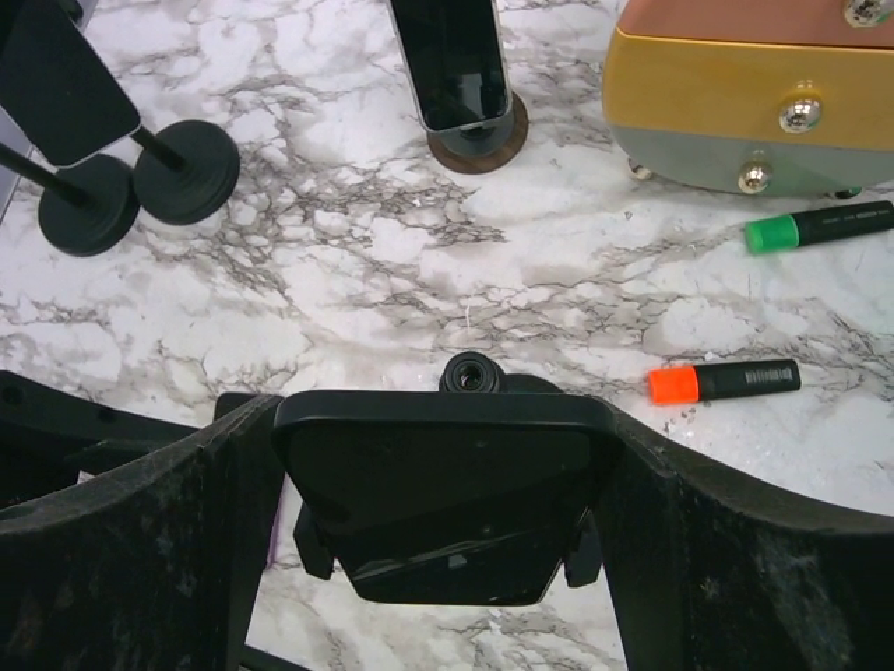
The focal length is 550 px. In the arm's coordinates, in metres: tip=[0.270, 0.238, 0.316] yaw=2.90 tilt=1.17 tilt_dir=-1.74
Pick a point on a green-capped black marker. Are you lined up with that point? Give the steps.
Green-capped black marker: at (815, 227)
Where the gripper would land, going straight down: (429, 411)
Gap right in the picture ≈ 0.237 m
Gap up in the picture ≈ 0.174 m
Picture right, in the arm's axes = (cos(yaw), sin(yaw)) = (cos(2.90), sin(2.90)) = (-0.971, 0.239)
Picture up, in the arm's axes = (-sin(yaw), cos(yaw)) = (-0.239, -0.971)
Move = gap right · picture right + gap up · picture up = 0.237 · (-0.971, 0.239) + 0.174 · (-0.239, -0.971) = (-0.272, -0.112) m
New position = tip + move = (0.270, 0.238) + (-0.272, -0.112) = (-0.002, 0.126) m
Length of the move = √((-0.272)² + (-0.112)²) = 0.294 m
Lined up (within 0.02 m)? 0.294 ≥ 0.02, so no
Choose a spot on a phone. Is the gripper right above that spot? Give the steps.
Phone: at (449, 38)
Where the gripper would land, going straight down: (429, 411)
Gap right in the picture ≈ -0.025 m (measured in the arm's xy plane; from this camera angle, the point appears right of the landing spot)
Gap up in the picture ≈ 0.301 m
Picture right, in the arm's axes = (cos(yaw), sin(yaw)) = (cos(2.90), sin(2.90)) = (-0.971, 0.239)
Picture up, in the arm's axes = (-sin(yaw), cos(yaw)) = (-0.239, -0.971)
Move = gap right · picture right + gap up · picture up = -0.025 · (-0.971, 0.239) + 0.301 · (-0.239, -0.971) = (-0.048, -0.298) m
New position = tip + move = (0.270, 0.238) + (-0.048, -0.298) = (0.222, -0.060) m
Length of the move = √((-0.048)² + (-0.298)²) = 0.302 m
Lined up (within 0.02 m)? 0.302 ≥ 0.02, so no
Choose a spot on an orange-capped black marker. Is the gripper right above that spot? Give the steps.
Orange-capped black marker: at (749, 378)
Where the gripper would land, going straight down: (429, 411)
Gap right in the picture ≈ 0.174 m
Gap up in the picture ≈ 0.060 m
Picture right, in the arm's axes = (cos(yaw), sin(yaw)) = (cos(2.90), sin(2.90)) = (-0.971, 0.239)
Picture up, in the arm's axes = (-sin(yaw), cos(yaw)) = (-0.239, -0.971)
Move = gap right · picture right + gap up · picture up = 0.174 · (-0.971, 0.239) + 0.060 · (-0.239, -0.971) = (-0.183, -0.017) m
New position = tip + move = (0.270, 0.238) + (-0.183, -0.017) = (0.087, 0.221) m
Length of the move = √((-0.183)² + (-0.017)²) = 0.184 m
Lined up (within 0.02 m)? 0.184 ≥ 0.02, so no
